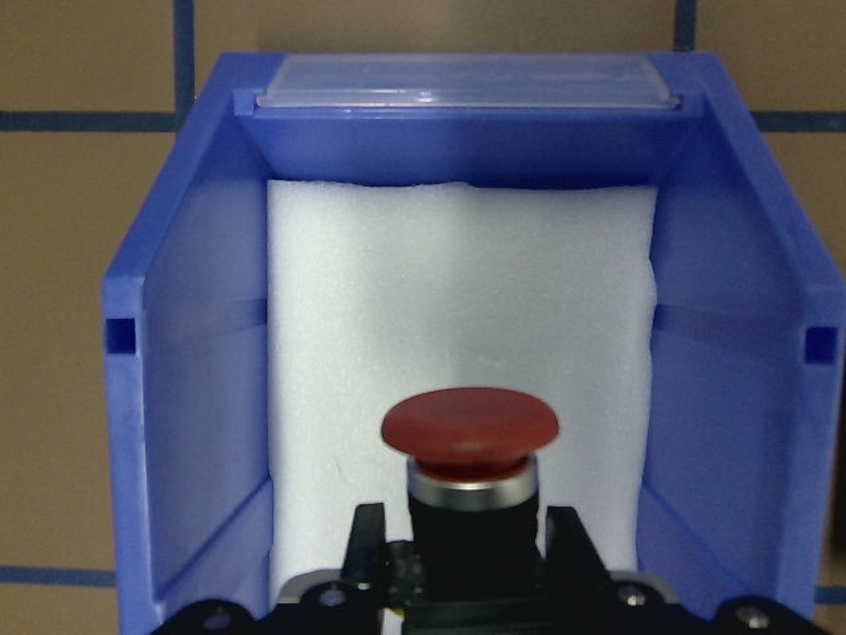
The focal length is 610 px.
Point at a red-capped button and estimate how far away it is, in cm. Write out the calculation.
Position in the image: (463, 433)
Endpoints: (382, 433), (555, 433)
Span in pixels = 555 - 382 = 173 px
True span ≈ 3.7 cm
Distance from the camera = focal length · true span / span in pixels = 610 · 3.7 / 173 = 13.0 cm
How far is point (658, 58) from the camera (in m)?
0.242
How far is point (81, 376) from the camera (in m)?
0.312
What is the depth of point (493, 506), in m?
0.125
